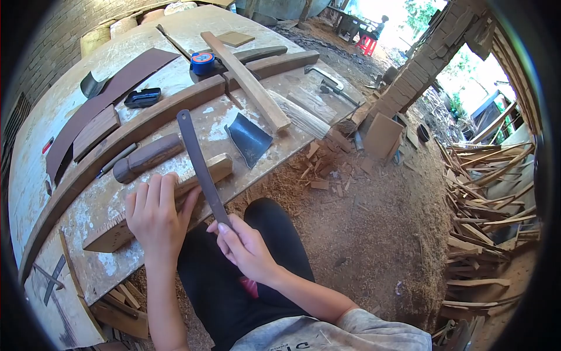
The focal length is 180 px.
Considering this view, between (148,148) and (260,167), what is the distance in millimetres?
226

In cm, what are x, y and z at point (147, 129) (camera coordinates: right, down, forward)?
(-27.9, -10.1, 30.7)

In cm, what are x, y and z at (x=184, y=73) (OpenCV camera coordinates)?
(-27.2, -30.2, 41.7)

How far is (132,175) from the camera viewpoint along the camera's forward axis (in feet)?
0.880

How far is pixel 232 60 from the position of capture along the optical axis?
1.253 ft

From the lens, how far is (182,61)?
0.440m

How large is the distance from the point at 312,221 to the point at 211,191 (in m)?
0.969

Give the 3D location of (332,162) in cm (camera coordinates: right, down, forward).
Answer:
(41.9, -10.5, 129.3)

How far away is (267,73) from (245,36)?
12.25 inches

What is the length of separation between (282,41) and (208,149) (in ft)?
2.004

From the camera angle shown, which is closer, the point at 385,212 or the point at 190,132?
the point at 190,132

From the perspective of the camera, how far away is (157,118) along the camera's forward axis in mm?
309

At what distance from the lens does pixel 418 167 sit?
1.614 meters

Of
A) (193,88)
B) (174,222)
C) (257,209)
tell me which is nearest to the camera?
(174,222)

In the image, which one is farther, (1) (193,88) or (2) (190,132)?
(1) (193,88)

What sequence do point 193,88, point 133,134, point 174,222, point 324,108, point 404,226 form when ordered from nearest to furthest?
point 174,222, point 133,134, point 193,88, point 324,108, point 404,226

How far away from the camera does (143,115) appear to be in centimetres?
28.3

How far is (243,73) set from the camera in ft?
1.219

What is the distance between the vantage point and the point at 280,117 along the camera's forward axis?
353 millimetres

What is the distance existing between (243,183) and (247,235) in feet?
0.335

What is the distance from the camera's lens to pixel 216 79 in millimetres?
365

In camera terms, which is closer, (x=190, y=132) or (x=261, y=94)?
(x=190, y=132)

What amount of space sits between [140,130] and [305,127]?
0.375 metres
